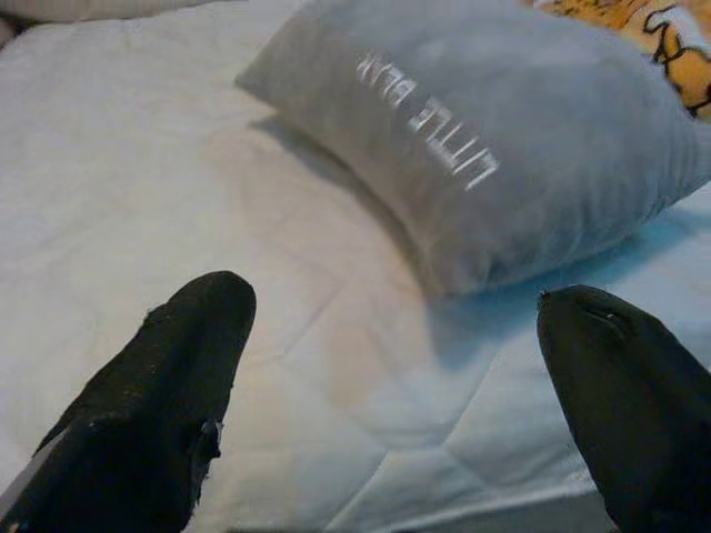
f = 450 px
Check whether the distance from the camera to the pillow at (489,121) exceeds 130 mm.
Yep
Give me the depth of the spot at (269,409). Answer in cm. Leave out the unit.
28.7
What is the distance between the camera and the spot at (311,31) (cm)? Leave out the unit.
40.3
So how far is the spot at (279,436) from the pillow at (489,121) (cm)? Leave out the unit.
23.1
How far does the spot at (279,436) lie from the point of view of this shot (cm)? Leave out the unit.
28.0
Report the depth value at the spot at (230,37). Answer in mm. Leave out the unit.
824
